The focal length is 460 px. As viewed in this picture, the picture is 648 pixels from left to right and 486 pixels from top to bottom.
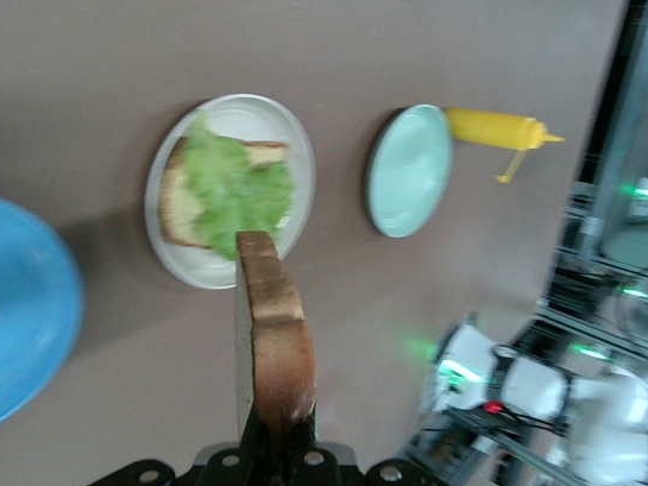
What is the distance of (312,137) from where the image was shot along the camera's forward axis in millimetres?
558

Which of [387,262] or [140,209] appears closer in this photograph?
[140,209]

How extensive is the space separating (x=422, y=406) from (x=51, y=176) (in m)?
1.000

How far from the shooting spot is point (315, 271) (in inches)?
25.26

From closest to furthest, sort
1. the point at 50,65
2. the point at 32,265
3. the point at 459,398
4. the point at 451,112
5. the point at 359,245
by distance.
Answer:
the point at 50,65, the point at 32,265, the point at 359,245, the point at 451,112, the point at 459,398

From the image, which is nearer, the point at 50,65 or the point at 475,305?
the point at 50,65

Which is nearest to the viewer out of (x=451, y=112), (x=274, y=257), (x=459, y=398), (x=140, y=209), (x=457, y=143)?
(x=274, y=257)

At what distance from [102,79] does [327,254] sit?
37.2cm

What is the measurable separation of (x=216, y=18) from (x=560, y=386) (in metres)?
0.965

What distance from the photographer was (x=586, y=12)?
3.682ft

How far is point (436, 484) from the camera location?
0.344 ft

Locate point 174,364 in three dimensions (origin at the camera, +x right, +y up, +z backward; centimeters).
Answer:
(-16.6, -13.4, -50.3)

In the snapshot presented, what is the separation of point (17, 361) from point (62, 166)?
0.543ft

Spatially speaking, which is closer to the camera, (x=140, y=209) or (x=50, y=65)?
(x=50, y=65)

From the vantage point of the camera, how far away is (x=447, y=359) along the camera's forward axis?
108.2 cm

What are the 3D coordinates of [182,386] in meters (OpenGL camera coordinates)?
(-0.163, -0.166, -0.522)

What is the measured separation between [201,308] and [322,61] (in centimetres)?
31.4

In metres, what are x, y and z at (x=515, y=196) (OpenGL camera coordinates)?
(0.472, 0.114, -1.148)

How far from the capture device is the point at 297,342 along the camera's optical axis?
5.16 inches

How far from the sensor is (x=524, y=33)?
90.5 centimetres

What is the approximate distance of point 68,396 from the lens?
0.419 m

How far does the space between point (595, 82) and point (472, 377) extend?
3.091ft

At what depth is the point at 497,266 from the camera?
1212mm
